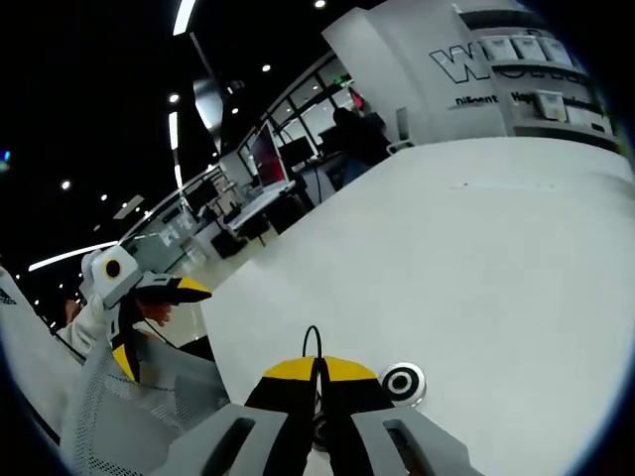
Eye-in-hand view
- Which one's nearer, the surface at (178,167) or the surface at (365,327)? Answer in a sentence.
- From the camera's viewpoint, the closer of the surface at (178,167) and the surface at (365,327) is the surface at (365,327).
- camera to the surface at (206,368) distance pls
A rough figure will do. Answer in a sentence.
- From where the picture was taken, the surface at (206,368) is about 11 inches away.
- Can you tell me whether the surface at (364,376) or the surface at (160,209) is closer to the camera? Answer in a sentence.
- Out of the surface at (364,376) and the surface at (160,209), closest to the camera is the surface at (364,376).
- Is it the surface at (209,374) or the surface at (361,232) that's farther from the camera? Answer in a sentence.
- Ranking the surface at (209,374) and the surface at (361,232) by depth, the farther comes out as the surface at (361,232).
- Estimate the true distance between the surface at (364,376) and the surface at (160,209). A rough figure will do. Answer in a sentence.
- The actual distance between the surface at (364,376) and the surface at (160,209) is close to 193 inches.
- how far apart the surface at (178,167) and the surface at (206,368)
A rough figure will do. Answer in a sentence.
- The actual distance between the surface at (178,167) and the surface at (206,368) is close to 175 inches.
